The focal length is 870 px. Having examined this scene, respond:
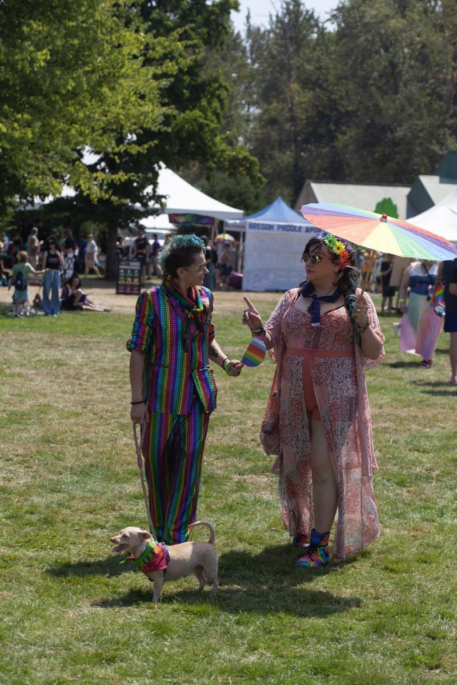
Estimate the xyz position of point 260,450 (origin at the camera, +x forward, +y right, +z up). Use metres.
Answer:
(7.67, 0.29, -0.95)

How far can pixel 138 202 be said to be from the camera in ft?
96.8

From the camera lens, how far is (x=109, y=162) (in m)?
29.7

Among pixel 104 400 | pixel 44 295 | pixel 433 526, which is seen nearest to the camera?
pixel 433 526

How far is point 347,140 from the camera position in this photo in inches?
2346

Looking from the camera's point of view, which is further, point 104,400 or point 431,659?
point 104,400

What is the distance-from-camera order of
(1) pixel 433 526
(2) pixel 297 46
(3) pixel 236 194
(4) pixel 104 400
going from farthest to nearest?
(2) pixel 297 46 > (3) pixel 236 194 > (4) pixel 104 400 > (1) pixel 433 526

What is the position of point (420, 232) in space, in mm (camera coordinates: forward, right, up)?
(4719, 1043, 601)

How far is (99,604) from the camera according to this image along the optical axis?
420 cm

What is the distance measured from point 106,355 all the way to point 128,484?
668 centimetres

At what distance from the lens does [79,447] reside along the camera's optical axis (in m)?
7.36

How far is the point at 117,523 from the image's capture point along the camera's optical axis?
5.49 m

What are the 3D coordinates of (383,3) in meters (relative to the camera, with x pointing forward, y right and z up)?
(61.62, 11.02, 24.13)

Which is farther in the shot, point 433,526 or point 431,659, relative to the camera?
point 433,526

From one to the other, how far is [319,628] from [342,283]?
6.08 feet

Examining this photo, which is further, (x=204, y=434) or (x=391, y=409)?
(x=391, y=409)

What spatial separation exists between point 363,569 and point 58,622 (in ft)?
6.02

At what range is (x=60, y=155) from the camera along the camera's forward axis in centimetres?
1928

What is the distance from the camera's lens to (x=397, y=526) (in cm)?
572

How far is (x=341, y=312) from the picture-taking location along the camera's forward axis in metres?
4.77

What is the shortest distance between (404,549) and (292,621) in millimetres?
1392

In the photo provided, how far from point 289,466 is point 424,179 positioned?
1416 inches

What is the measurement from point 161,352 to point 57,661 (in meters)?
1.68
